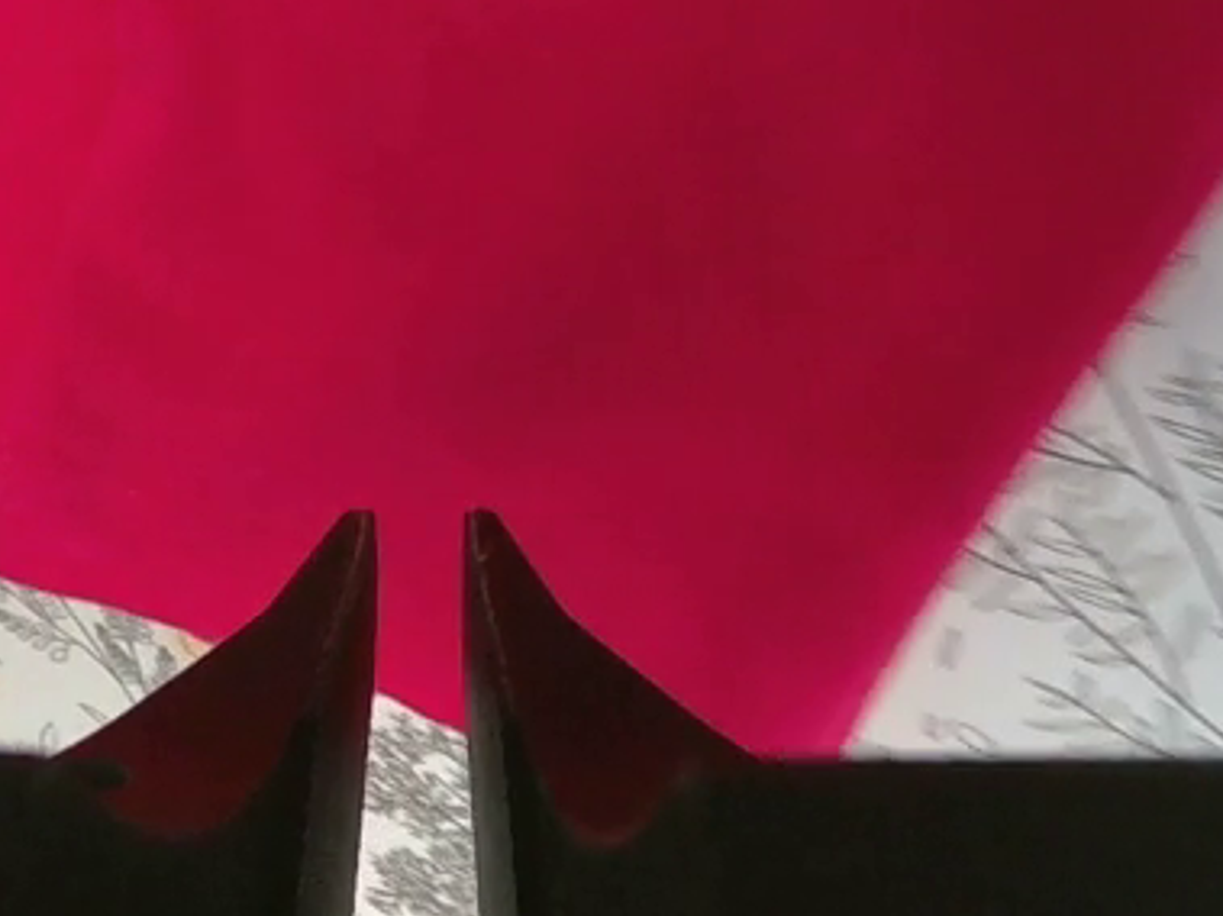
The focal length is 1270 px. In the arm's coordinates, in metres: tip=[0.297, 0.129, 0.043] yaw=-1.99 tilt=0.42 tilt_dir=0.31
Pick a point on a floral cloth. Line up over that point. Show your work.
Floral cloth: pixel (1218, 559)
Going straight down, the gripper lands at: (481, 400)
Error right in the picture ≈ 0.094 m
Error up in the picture ≈ -0.006 m
Picture right, in the arm's axes = (cos(yaw), sin(yaw)) = (cos(-1.99), sin(-1.99)) = (-0.407, -0.913)
Picture up, in the arm's axes = (-sin(yaw), cos(yaw)) = (0.913, -0.407)
Move = error right × picture right + error up × picture up = 0.094 × (-0.407, -0.913) + (-0.006) × (0.913, -0.407) = (-0.044, -0.083) m
Goal = tip + move = (0.297, 0.129) + (-0.044, -0.083) = (0.253, 0.046) m
Distance to move = √((-0.044)² + (-0.083)²) = 0.094 m
Lined up to begin with (within 0.02 m)? 0.094 ≥ 0.02, so no
